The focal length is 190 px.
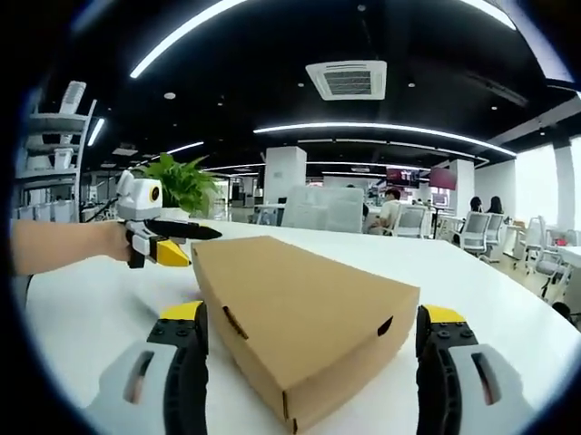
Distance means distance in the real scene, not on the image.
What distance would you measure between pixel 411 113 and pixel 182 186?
12.046ft

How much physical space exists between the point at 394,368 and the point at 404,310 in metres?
0.091

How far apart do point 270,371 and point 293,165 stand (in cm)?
549.2

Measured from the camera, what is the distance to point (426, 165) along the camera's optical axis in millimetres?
5011

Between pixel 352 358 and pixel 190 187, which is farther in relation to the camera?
pixel 190 187

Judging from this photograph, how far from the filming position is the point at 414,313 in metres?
0.151

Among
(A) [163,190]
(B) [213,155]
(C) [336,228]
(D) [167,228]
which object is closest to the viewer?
(D) [167,228]

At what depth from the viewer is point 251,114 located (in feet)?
10.564

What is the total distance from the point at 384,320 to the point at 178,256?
0.211 metres

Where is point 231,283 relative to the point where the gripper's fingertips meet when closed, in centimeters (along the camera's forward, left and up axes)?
(3.1, 7.9, -0.2)

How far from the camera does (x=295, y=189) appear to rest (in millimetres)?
1125

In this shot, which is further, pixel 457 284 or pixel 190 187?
pixel 190 187

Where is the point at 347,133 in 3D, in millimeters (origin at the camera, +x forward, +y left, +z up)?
(4334, -1042, 2170)

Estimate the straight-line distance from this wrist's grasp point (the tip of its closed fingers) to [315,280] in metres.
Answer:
0.050

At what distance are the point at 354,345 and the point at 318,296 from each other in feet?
0.202

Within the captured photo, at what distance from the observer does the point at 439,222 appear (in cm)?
312.3

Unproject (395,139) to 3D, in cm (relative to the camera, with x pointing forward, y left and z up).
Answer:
(424.7, -233.5, 212.2)

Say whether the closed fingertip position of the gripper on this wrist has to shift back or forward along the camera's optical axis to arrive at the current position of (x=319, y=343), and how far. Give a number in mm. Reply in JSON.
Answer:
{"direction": "back", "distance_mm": 37}

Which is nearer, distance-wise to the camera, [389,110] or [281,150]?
[389,110]

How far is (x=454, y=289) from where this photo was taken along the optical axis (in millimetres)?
302

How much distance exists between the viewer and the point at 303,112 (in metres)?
3.212

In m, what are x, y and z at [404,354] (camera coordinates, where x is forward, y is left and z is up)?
(0.162, -0.118, -0.160)

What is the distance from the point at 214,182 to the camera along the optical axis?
2.215 ft

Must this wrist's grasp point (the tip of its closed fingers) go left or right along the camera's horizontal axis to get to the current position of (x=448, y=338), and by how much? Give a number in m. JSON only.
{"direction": "right", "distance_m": 0.050}

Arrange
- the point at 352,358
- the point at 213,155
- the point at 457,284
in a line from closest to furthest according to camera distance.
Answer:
1. the point at 352,358
2. the point at 457,284
3. the point at 213,155

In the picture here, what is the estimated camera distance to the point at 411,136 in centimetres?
385.5

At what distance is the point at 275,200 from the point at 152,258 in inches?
208.46
